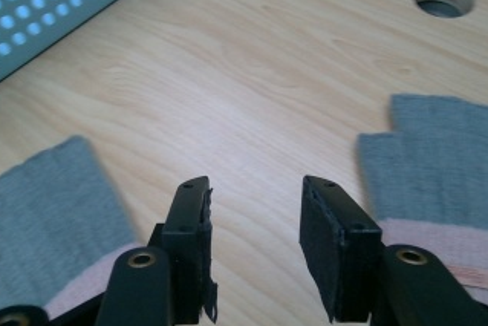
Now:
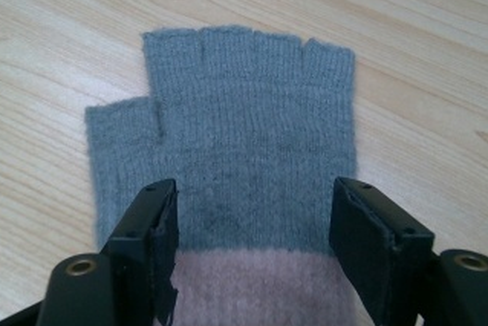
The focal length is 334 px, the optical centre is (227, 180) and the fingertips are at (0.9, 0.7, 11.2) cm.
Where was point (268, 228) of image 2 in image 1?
[487, 219]
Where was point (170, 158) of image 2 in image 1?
[416, 170]
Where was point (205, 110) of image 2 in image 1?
[437, 146]
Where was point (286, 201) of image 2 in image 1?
out of view
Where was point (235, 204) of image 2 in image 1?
[463, 202]
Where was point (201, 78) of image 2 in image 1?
[431, 126]
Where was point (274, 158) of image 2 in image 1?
[486, 181]
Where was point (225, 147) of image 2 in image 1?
[453, 169]
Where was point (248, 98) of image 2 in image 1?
[464, 143]
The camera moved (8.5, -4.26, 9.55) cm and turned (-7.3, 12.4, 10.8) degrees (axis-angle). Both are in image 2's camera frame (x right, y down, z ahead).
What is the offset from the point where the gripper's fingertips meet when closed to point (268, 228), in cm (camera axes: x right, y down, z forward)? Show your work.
In image 1: (487, 219)
Lens distortion: small
With the camera's turn undone = (487, 219) rotated by (7.3, -12.4, -10.8) degrees = (385, 137)
Shift in x = 385 - 268 = 117 px
Pixels from centre = 385 - 227 = 158 px
Depth = (focal length * move right - pixels from centre * move ahead) / shift = (334 * 8.5 - 158 * 9.55) / 117 = (2839 - 1508.9) / 117 = 1330.1 / 117 = 11.4 cm
Right of the camera = (x - centre x) * depth / focal length = (268 - 227) * 11.4 / 334 = 1.4 cm
Down from the camera = (y - centre y) * depth / focal length = (228 - 180) * 11.4 / 334 = 1.6 cm
From the fingertips = (right, down, depth) - fingertips = (1.4, 1.6, 11.4) - (0.9, 0.7, 11.2) = (0.5, 0.9, 0.2) cm
Between the fingers? maybe
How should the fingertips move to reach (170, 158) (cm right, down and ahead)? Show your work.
In image 1: (416, 170)
Lens distortion: small
With the camera's turn undone = (416, 170) rotated by (7.3, -12.4, -10.8) degrees = (324, 104)
Shift in x = 324 - 170 = 154 px
Pixels from centre = 324 - 227 = 97 px
Depth = (focal length * move right - pixels from centre * move ahead) / shift = (334 * 8.5 - 97 * 9.55) / 154 = (2839 - 926.35) / 154 = 1912.65 / 154 = 12.4 cm
Right of the camera = (x - centre x) * depth / focal length = (170 - 227) * 12.4 / 334 = -2.1 cm
Down from the camera = (y - centre y) * depth / focal length = (158 - 180) * 12.4 / 334 = -0.8 cm
From the fingertips = (right, down, depth) - fingertips = (-2.1, -0.8, 12.4) - (0.9, 0.7, 11.2) = (-3.0, -1.5, 1.2) cm
Between the fingers? no
